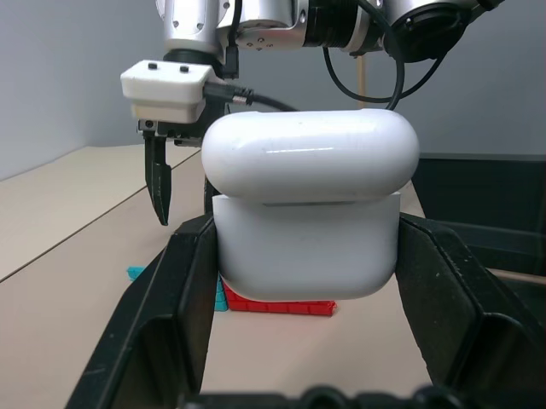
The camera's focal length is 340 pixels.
Input: Please tell me the depth of the spot at pixel (x=60, y=231) as seen from the camera. A rough figure will do. Reply in plain English.
Output: I'd estimate 39 centimetres.
Input: Quick one: depth of the spot at pixel (x=322, y=318)? A rough figure will do. Reply in plain English.
Output: The spot at pixel (x=322, y=318) sits about 21 centimetres away.
Input: The spot at pixel (x=267, y=240) — depth? A rough figure will do. Reply in plain English.
Output: Depth: 9 centimetres.
Input: How far away from the viewer does the spot at pixel (x=359, y=247) sit? A rough figure will do. Reply in plain English.
Output: I'd estimate 9 centimetres.
Input: Report the depth value at the spot at pixel (x=130, y=92). A rough figure will do. Reply in plain English.
Output: Maybe 21 centimetres.
Input: 20 centimetres — is the spot at pixel (x=322, y=141) closer than that to the camera? Yes or no?
Output: yes
Input: Tell me the distance from the camera to the spot at pixel (x=240, y=146). A rough figure will do. Reply in plain English.
Output: Depth: 7 centimetres.
Input: The spot at pixel (x=60, y=231) from the spot at pixel (x=322, y=318), distance? A rough figure will do. Reply in plain English.
Output: Estimated: 34 centimetres.
